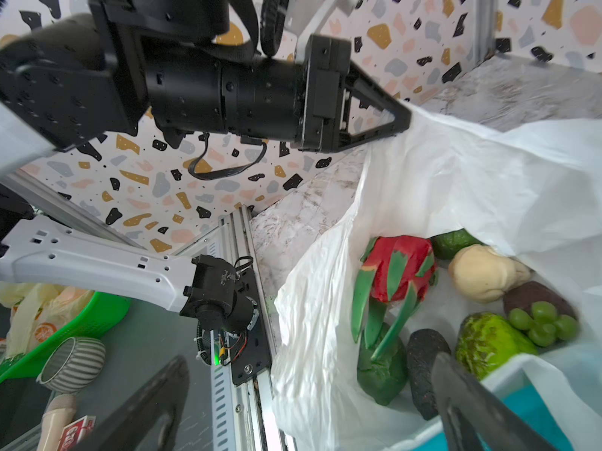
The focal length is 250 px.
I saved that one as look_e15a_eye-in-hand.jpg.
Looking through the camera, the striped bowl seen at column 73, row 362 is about 539 mm away.
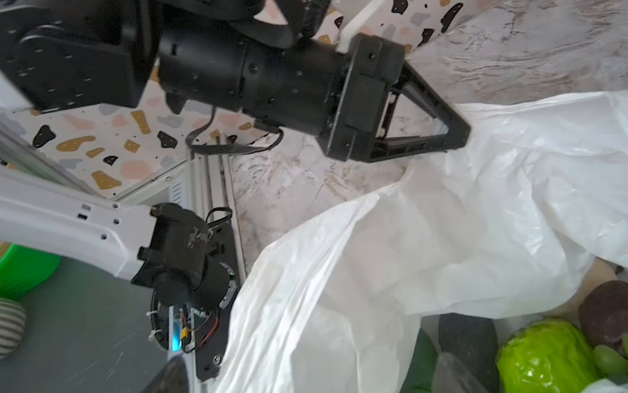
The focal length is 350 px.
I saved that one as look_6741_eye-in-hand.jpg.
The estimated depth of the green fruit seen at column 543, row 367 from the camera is 265 mm.
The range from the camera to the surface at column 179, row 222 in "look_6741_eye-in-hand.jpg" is 396 mm.
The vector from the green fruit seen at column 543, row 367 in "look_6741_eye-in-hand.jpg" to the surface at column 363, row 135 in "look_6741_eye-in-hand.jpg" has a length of 215 mm.
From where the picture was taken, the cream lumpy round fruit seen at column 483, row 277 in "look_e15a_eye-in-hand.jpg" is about 283 mm away.
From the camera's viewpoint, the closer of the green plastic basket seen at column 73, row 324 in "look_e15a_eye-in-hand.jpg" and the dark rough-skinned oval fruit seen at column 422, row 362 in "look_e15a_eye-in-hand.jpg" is the dark rough-skinned oval fruit.
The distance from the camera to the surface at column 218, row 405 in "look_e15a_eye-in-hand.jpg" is 410 mm.
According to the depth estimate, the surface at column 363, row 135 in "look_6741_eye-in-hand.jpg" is 201 mm from the camera.
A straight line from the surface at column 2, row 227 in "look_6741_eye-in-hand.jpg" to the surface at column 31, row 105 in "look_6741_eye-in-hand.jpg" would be 177 mm long.
